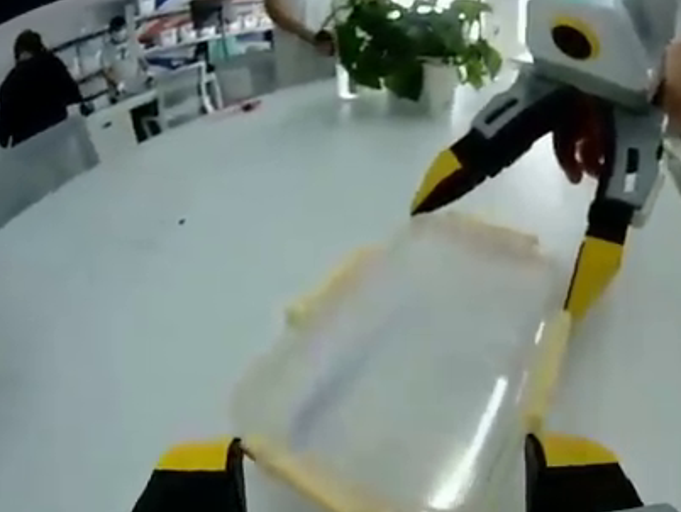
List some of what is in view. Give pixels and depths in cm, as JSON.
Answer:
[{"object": "white table", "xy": [105, 322], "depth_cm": 27.5}, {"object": "potted plant", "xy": [410, 36], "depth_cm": 58.4}]

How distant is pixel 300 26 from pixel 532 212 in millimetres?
1266

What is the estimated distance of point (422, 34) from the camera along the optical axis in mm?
588

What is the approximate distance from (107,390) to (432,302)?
24.8 centimetres

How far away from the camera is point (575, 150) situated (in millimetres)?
191

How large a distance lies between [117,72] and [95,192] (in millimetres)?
3841

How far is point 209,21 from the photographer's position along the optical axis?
301.2 centimetres

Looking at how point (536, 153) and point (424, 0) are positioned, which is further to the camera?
point (424, 0)

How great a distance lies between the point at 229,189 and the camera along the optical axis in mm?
470

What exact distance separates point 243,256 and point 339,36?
54.9 centimetres

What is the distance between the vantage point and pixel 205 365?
0.231 meters

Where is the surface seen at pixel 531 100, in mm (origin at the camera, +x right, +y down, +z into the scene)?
(112, -96, 182)

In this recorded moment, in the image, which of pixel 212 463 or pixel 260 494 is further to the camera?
pixel 260 494

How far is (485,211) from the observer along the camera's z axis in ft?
1.184

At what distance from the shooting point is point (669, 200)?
36.6 centimetres

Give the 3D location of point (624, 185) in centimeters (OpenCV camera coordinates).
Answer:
(13.7, -3.7, 13.4)

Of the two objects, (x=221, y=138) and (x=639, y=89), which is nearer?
(x=639, y=89)

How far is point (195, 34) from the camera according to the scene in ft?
13.346
